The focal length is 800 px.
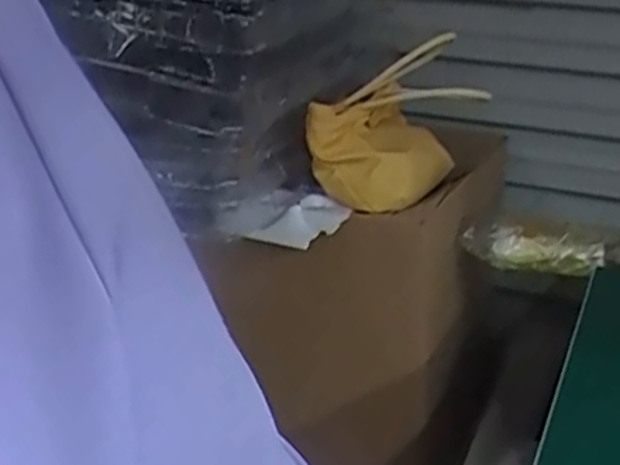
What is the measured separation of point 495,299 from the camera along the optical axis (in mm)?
1093

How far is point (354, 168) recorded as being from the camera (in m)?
0.735

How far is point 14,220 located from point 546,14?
752mm

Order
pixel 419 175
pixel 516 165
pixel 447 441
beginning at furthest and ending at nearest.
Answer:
pixel 516 165 > pixel 447 441 > pixel 419 175

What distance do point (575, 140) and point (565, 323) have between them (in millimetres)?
232

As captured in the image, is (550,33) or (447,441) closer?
(550,33)

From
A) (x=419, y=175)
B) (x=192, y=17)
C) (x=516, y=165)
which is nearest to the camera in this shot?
(x=192, y=17)

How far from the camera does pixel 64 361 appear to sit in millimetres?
179

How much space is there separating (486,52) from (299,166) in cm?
36.7

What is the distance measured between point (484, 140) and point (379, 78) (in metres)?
0.163

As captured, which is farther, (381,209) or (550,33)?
(550,33)

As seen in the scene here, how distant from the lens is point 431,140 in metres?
0.818

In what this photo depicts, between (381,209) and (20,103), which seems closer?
(20,103)

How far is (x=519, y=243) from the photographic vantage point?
2.526 ft

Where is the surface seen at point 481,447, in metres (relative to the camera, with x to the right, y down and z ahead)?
(0.181, 0.228, 0.839)

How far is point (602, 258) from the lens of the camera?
2.403 ft

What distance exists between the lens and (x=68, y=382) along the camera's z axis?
0.179 meters

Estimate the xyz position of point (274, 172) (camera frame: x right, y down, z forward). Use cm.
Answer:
(-3.2, -5.3, 71.0)

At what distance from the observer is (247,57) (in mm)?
651

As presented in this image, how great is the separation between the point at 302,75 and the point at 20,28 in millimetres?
548

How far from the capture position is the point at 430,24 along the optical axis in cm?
87.4

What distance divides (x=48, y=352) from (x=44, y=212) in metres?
0.032

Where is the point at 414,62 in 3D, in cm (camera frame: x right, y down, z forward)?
(10.8, -17.4, 81.4)
